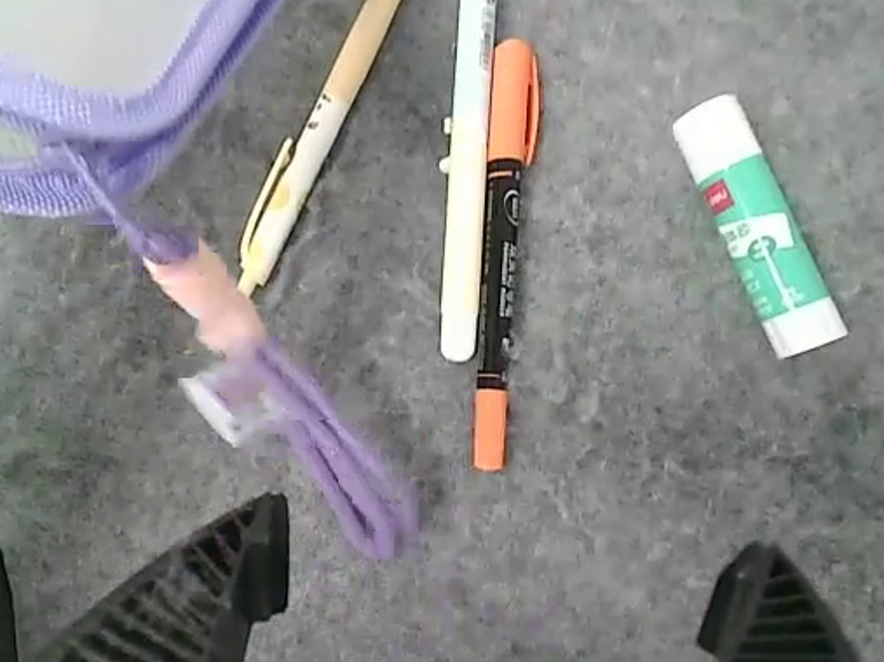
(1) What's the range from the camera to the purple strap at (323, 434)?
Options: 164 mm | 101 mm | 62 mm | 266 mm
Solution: 266 mm
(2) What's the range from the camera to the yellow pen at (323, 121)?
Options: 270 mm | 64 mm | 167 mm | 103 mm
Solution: 270 mm
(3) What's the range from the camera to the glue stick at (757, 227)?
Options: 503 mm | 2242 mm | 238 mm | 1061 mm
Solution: 238 mm
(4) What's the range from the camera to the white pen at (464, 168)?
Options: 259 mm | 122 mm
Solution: 259 mm
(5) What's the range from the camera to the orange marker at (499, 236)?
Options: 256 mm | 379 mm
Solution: 256 mm
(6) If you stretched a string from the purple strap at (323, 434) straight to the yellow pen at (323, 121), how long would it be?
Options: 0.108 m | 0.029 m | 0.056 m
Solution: 0.108 m
